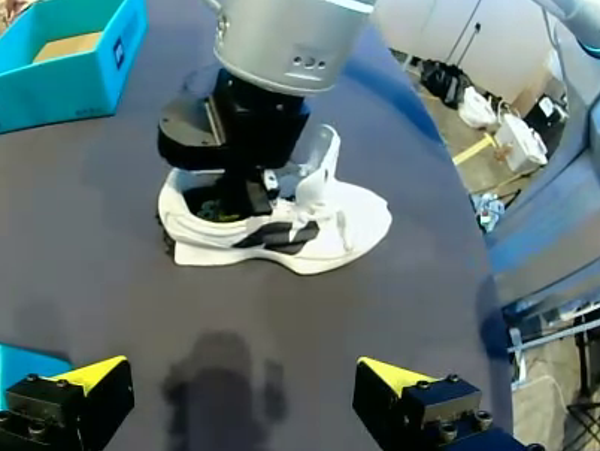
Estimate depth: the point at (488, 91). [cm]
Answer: approximately 236.2 centimeters
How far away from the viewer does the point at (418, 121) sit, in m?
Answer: approximately 0.620 meters
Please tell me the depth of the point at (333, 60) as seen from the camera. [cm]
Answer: approximately 18.7 centimeters
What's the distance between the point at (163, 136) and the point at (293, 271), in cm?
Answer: approximately 23.7 centimeters
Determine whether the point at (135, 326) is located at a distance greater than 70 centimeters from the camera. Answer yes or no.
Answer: no
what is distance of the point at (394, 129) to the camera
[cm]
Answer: approximately 58.5 centimeters
